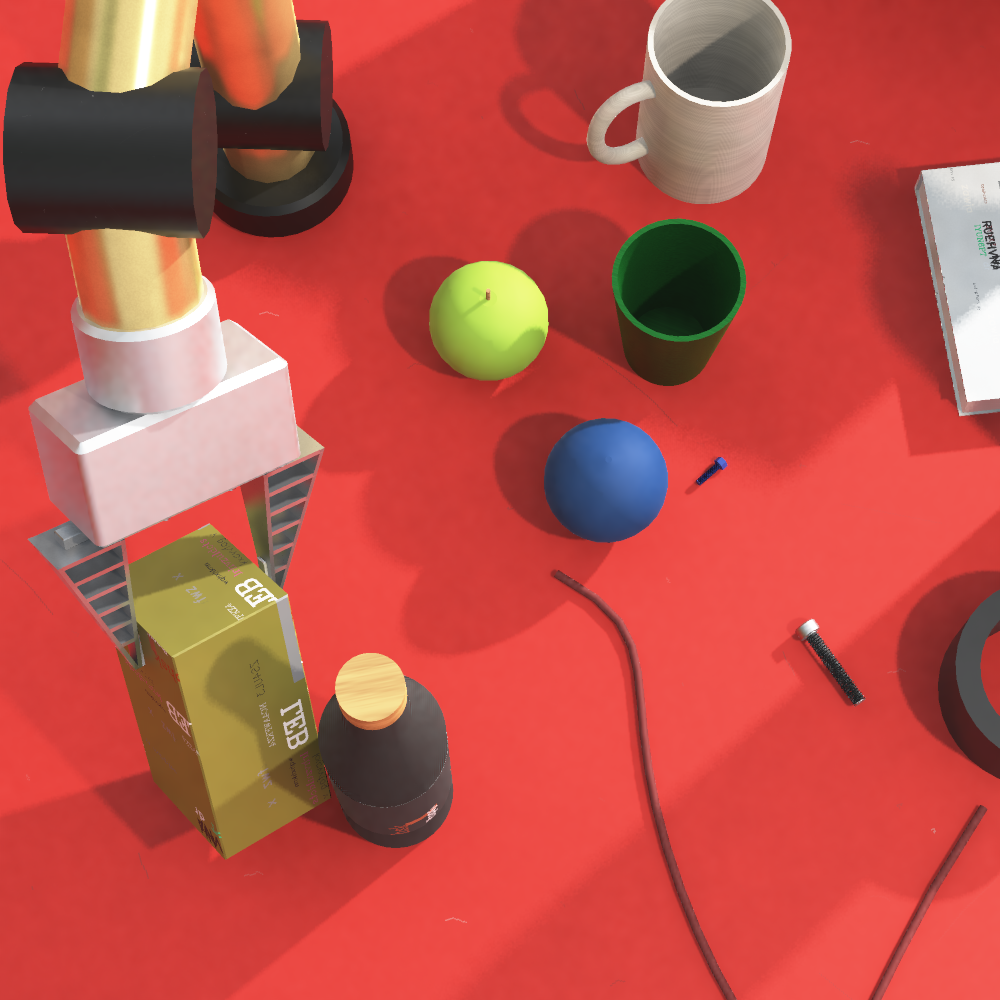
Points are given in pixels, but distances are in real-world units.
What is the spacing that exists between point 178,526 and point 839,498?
36.4 cm

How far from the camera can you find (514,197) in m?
1.250

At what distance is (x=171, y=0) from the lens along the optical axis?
2.819 ft

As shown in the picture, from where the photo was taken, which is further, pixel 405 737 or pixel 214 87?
pixel 214 87

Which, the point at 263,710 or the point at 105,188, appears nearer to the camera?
the point at 105,188

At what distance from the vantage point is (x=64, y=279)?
48.58 inches

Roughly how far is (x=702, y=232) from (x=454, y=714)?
28.8cm

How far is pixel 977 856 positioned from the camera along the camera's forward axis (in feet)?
3.698

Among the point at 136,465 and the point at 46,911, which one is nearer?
the point at 136,465

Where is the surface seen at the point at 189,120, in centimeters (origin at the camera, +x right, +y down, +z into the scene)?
(-12.2, -15.0, 85.3)

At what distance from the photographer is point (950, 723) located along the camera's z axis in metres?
1.140

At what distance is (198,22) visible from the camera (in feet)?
3.483

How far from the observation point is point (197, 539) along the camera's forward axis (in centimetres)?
104.9

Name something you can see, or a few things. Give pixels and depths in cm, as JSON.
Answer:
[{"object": "bolt", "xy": [829, 660], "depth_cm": 115.1}]

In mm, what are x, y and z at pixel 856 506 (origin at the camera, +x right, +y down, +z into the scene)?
(196, 4, 1189)

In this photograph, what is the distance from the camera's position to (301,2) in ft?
4.237

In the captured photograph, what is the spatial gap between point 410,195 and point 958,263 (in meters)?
0.314

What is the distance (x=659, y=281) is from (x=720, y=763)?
0.877 ft
